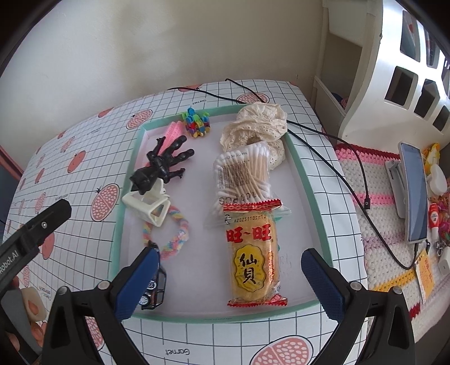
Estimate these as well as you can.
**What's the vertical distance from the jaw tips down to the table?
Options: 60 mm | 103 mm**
60 mm

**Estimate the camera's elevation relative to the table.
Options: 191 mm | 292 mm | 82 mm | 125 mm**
191 mm

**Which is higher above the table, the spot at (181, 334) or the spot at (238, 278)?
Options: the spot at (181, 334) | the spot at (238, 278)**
the spot at (238, 278)

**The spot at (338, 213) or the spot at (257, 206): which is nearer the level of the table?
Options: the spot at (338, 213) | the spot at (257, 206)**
the spot at (338, 213)

